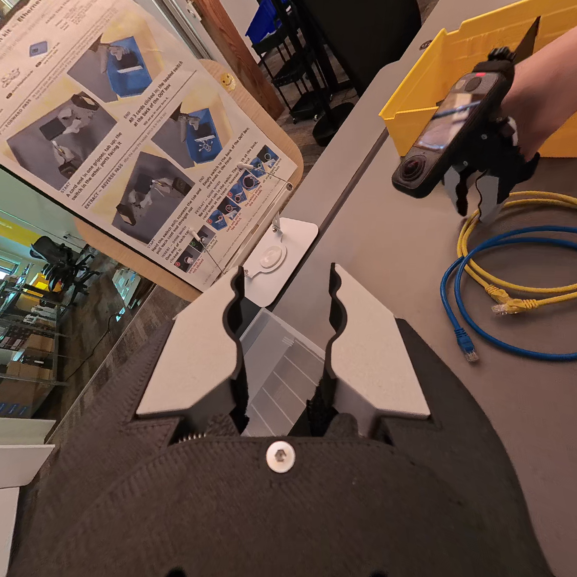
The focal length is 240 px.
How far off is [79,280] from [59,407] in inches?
91.12

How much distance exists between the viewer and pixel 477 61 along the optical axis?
45.1 cm

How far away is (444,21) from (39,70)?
98.0cm

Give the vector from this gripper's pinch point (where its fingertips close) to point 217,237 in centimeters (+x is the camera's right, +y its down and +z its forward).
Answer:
(-12.0, -7.1, 25.5)

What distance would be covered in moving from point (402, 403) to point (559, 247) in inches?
15.23

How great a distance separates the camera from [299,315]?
0.47 meters

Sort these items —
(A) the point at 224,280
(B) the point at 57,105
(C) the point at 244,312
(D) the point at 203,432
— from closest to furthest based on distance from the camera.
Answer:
(D) the point at 203,432, (A) the point at 224,280, (B) the point at 57,105, (C) the point at 244,312

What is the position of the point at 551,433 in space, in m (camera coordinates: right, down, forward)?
(0.254, 0.140, 0.234)

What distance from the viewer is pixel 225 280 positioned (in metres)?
0.12

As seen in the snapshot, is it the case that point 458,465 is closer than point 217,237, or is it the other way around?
point 458,465

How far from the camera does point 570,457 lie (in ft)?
0.73

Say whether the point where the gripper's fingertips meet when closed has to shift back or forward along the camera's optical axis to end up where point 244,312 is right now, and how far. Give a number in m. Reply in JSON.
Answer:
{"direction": "forward", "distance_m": 0.404}

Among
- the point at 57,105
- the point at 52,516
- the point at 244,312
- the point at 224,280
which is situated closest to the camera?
the point at 52,516

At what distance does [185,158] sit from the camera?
1.223 feet

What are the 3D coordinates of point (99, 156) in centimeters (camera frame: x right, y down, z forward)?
(-26.0, -18.1, 33.2)

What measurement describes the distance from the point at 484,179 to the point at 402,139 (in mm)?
241

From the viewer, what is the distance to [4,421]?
7.615 ft

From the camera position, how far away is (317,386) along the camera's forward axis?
1.261 ft

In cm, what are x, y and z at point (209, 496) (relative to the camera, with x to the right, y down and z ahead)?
(-1.5, 3.9, 4.5)

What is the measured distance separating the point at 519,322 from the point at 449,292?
0.258ft

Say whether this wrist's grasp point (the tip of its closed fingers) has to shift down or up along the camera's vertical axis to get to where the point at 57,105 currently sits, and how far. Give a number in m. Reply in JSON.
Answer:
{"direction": "up", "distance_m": 0.225}

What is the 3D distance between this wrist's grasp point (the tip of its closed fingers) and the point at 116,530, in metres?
0.13

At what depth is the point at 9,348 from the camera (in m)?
3.09

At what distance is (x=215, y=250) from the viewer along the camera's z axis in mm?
408

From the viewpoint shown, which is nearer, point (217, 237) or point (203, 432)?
point (203, 432)

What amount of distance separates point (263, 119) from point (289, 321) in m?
0.36

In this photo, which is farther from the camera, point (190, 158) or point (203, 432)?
point (190, 158)
